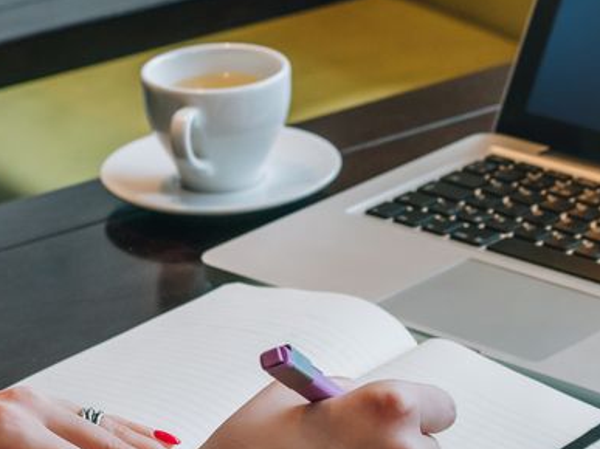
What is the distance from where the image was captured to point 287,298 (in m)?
0.95

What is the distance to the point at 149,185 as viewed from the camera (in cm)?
116

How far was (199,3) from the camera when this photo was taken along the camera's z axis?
4.90 feet

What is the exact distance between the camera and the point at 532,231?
105cm

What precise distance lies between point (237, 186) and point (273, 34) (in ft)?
3.98

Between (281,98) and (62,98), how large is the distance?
1.06 metres

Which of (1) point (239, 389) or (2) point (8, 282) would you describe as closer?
(1) point (239, 389)

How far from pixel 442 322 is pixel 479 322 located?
0.02 meters

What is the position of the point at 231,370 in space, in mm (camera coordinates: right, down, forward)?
(-34, 74, 893)

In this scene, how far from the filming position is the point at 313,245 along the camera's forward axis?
107 cm

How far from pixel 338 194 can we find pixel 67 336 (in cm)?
24

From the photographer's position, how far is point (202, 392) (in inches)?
34.6

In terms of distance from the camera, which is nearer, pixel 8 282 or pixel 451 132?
pixel 8 282

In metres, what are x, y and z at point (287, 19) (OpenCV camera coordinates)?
(-0.02, -0.27, 2.37)

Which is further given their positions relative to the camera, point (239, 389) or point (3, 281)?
point (3, 281)

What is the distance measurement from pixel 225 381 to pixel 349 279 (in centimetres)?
16

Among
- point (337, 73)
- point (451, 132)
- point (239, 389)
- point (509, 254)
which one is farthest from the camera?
point (337, 73)

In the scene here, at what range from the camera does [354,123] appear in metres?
1.29

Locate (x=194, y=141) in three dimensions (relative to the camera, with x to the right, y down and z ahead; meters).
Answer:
(-0.07, -0.05, 1.12)

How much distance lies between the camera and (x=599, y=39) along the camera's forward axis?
1157 millimetres

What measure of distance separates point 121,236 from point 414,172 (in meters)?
0.19

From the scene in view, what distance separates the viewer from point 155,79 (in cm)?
115

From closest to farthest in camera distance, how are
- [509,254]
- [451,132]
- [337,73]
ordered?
[509,254]
[451,132]
[337,73]
